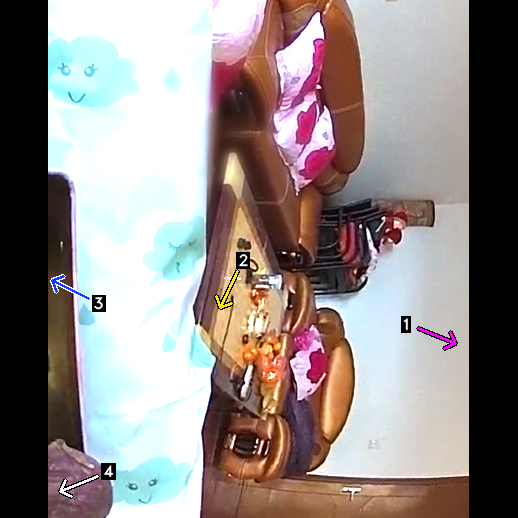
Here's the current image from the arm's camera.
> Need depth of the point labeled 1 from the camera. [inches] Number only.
166
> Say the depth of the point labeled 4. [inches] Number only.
8
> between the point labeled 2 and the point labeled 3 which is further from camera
point labeled 2
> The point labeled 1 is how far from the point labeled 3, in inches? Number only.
178
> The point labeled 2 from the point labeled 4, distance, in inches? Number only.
58
